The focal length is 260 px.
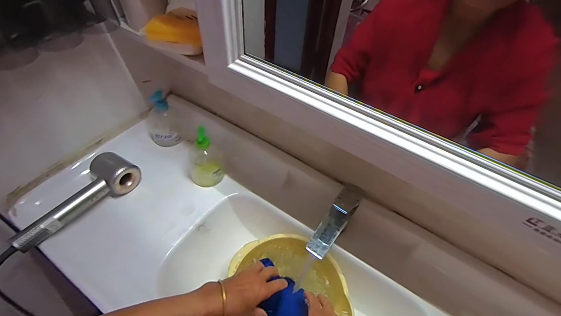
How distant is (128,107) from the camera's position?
2.338 ft

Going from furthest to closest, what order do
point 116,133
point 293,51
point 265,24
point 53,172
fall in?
1. point 293,51
2. point 265,24
3. point 116,133
4. point 53,172

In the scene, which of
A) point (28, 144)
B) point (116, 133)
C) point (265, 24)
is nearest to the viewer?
point (28, 144)

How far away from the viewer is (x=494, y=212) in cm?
52.7

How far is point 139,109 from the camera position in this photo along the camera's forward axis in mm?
746

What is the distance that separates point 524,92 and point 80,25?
0.886 meters

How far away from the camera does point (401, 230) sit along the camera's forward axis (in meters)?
0.625

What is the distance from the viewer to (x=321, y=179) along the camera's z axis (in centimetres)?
68.8

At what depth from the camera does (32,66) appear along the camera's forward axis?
428mm

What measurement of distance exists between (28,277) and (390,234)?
99.8cm

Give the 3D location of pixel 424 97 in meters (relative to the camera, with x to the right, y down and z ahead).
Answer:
(0.349, -0.147, 0.636)

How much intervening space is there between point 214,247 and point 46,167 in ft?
1.445

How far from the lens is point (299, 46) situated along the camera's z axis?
74.14 inches

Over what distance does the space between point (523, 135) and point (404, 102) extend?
251 mm

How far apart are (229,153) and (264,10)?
2.026 feet

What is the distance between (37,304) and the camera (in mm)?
756

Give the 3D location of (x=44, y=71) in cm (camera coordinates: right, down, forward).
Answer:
(-41.2, -15.0, 45.8)

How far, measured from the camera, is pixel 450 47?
576mm

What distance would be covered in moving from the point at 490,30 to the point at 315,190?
19.99 inches

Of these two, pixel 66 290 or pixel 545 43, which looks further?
pixel 66 290

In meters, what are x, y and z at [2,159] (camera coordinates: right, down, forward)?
(-0.562, 0.004, 0.531)

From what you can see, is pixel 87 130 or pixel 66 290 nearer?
pixel 87 130

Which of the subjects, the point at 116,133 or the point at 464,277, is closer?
the point at 464,277
